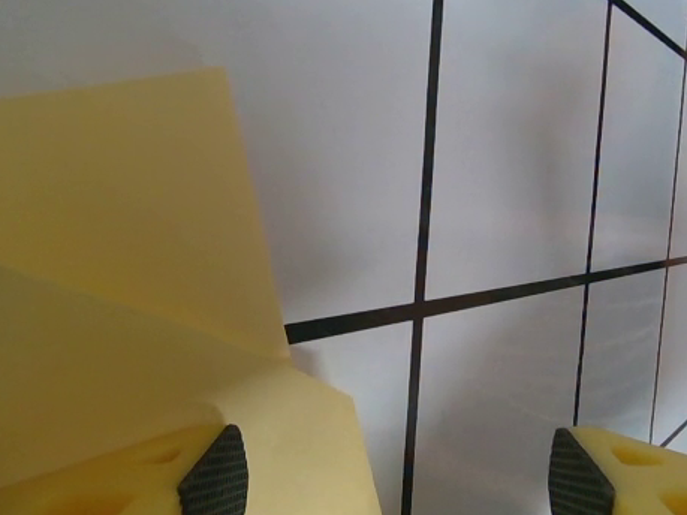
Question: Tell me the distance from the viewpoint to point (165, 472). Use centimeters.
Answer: 7.8 cm

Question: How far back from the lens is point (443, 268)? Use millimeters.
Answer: 144 mm

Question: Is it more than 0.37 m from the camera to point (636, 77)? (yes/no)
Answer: no

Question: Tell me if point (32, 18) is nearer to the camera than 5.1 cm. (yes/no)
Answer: no

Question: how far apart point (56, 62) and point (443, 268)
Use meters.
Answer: 0.095 m

